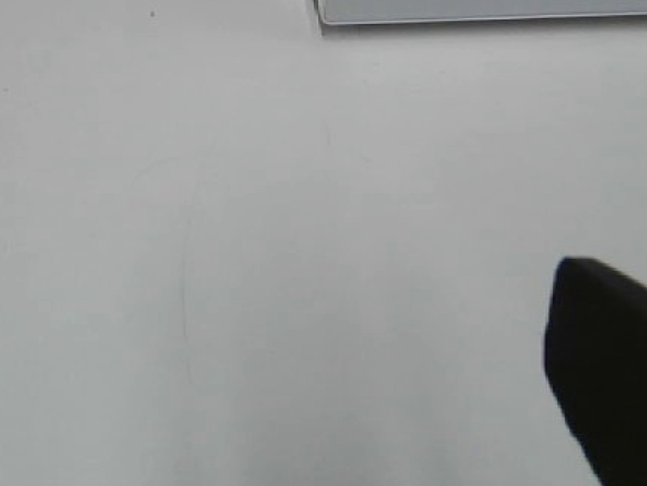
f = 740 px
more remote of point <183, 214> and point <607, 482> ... Point <183, 214>.
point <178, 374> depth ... 38.6 cm.
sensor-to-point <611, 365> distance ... 11.0 cm.
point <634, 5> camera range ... 55.2 cm.
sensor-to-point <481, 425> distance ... 38.4 cm.
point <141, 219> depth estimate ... 44.0 cm.
